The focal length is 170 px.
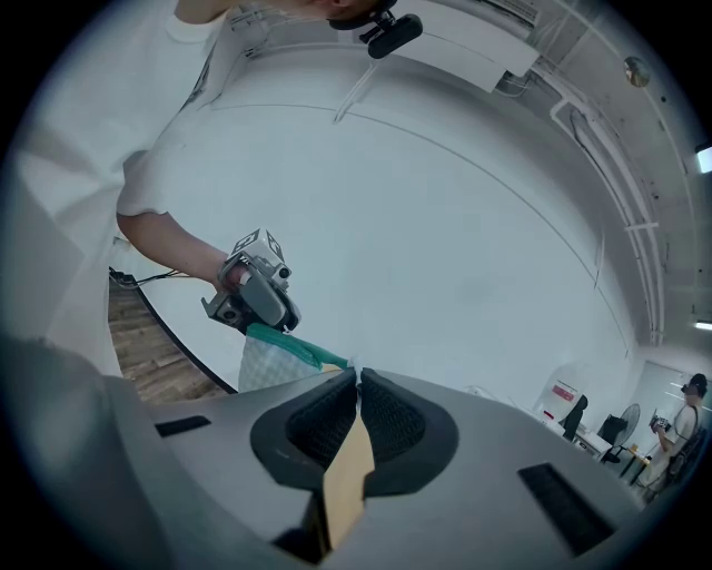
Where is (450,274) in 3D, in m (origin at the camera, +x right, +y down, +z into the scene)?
(0.479, -0.058, 0.824)

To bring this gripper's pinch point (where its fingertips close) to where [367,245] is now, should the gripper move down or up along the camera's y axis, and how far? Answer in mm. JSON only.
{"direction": "up", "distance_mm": 258}

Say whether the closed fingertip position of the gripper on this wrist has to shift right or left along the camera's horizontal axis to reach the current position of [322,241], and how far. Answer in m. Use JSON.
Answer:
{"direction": "left", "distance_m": 0.189}

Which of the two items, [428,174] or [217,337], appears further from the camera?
[217,337]

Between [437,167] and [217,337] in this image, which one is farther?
[217,337]

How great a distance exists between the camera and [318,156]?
852 millimetres

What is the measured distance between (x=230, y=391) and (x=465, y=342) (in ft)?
5.18

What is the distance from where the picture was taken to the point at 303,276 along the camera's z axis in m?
0.87

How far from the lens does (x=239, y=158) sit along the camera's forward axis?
883mm

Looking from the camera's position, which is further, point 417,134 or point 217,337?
point 217,337

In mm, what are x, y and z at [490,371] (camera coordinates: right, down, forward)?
(806, 529, 813)

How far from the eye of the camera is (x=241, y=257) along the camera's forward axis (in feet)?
0.71

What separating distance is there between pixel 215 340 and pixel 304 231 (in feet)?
3.16

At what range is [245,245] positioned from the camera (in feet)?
0.73

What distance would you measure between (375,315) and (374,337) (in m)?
0.12

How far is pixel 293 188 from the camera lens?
0.86 m

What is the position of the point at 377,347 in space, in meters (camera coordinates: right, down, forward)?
(0.097, 0.329, 0.850)

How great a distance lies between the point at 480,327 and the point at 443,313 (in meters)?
0.26

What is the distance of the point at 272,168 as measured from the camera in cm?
86.9

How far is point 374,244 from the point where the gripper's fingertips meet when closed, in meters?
0.79

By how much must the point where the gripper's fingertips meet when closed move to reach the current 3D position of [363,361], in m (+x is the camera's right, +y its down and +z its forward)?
(0.028, 0.354, 0.749)

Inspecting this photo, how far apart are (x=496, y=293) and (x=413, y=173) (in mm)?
837

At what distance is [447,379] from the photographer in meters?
0.83

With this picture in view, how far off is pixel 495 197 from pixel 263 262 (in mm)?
1244

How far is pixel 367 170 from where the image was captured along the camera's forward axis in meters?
0.84
